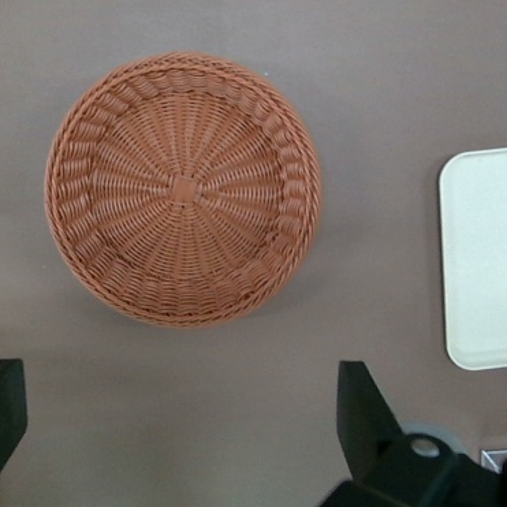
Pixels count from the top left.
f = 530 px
The gap from the gripper tips to the basket seen at <183, 187> is around 44 cm.
